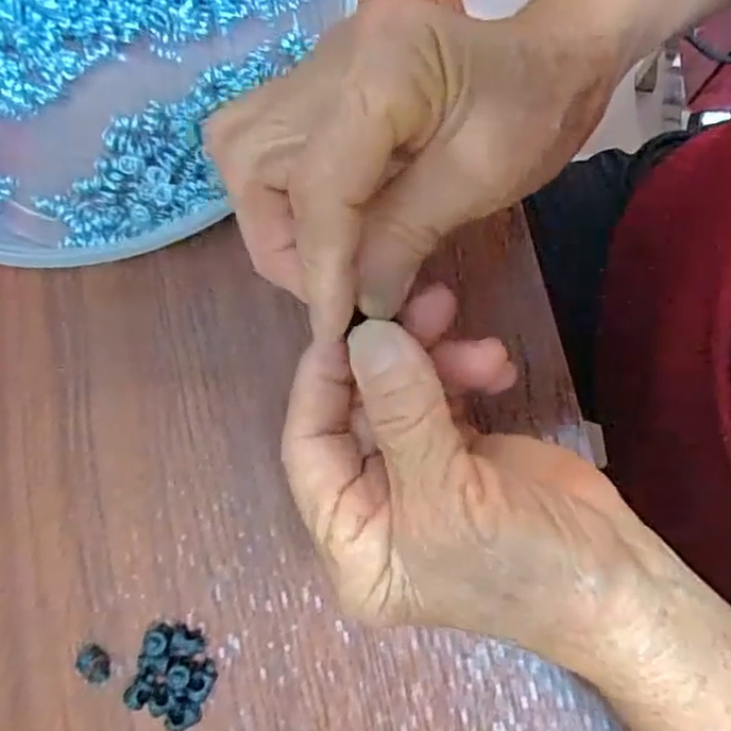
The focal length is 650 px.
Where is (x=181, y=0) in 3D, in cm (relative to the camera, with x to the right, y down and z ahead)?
(-8.7, -17.3, 29.3)

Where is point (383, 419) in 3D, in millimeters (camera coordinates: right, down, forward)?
(5, 14, 180)

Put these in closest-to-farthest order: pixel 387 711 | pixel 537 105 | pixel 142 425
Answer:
pixel 537 105
pixel 387 711
pixel 142 425

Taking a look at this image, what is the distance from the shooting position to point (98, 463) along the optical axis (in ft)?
0.953

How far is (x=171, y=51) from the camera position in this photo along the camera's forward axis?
0.299 metres

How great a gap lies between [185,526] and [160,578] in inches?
0.83

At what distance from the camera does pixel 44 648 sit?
28.0 centimetres

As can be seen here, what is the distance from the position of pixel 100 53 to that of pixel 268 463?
208 millimetres

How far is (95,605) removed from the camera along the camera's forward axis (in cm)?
27.9

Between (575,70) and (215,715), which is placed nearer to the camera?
(575,70)

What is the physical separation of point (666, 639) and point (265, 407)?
16.9 centimetres

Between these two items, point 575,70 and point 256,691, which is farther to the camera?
point 256,691

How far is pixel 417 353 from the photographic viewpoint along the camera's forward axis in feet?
0.607

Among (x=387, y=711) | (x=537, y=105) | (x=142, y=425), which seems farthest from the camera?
(x=142, y=425)

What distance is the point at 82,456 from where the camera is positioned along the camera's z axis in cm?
29.2

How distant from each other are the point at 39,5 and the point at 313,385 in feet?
0.780

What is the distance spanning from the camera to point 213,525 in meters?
0.279

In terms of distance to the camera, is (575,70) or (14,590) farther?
(14,590)

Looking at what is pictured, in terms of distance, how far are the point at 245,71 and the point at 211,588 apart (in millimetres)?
223

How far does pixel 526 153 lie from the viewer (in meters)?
0.166

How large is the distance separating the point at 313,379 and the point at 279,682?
0.451 feet

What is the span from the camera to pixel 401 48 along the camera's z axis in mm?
150

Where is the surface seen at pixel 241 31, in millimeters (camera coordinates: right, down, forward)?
(-59, -160, 297)
